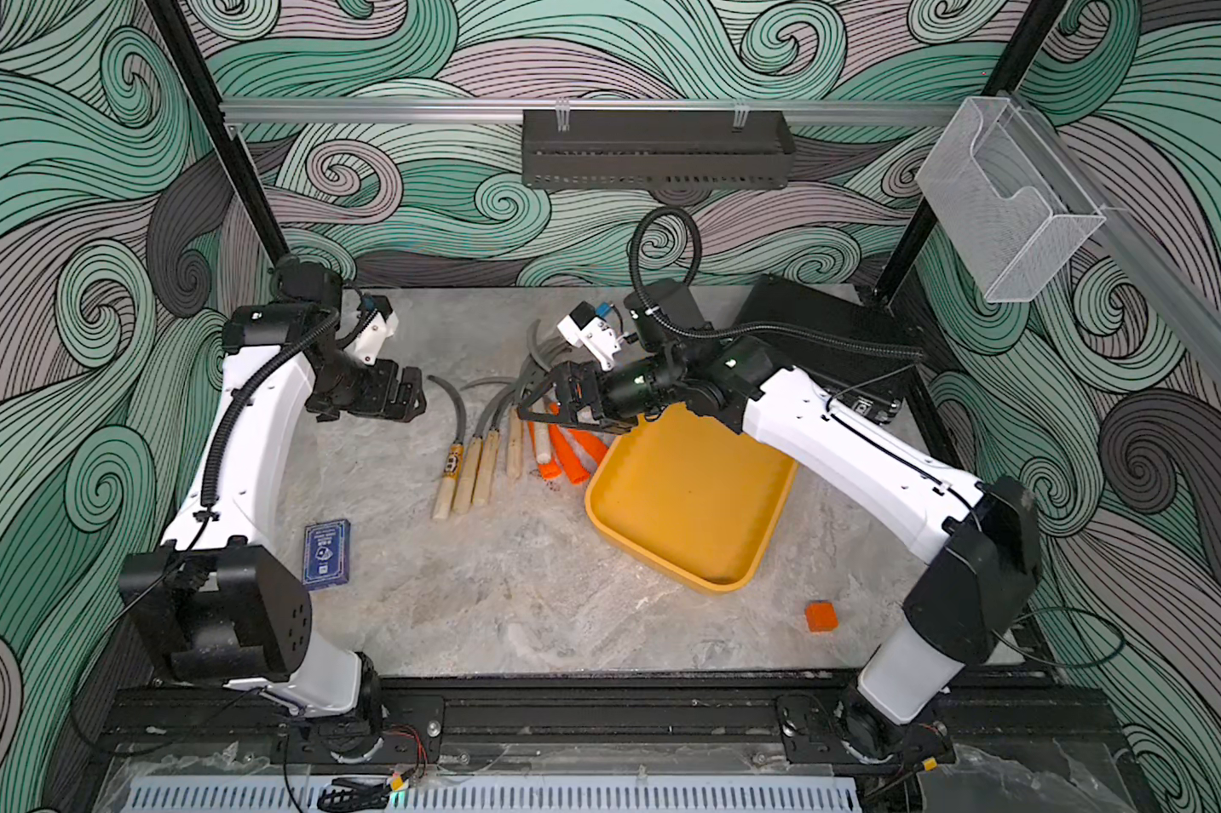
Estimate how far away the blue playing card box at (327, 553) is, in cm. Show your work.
True span ≈ 9.4 cm
Endpoints: (327, 519), (327, 587)
Span in pixels = 587 - 519 = 68 px
Focal length ≈ 620 px
Distance = focal length × true span / span in pixels = 620 × 9.4 / 68 = 85.7 cm
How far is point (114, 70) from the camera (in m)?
0.78
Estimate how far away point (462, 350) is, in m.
1.14
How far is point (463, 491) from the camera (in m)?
0.94
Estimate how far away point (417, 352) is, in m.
1.14
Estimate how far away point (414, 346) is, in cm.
114.7
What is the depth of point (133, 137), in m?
0.81
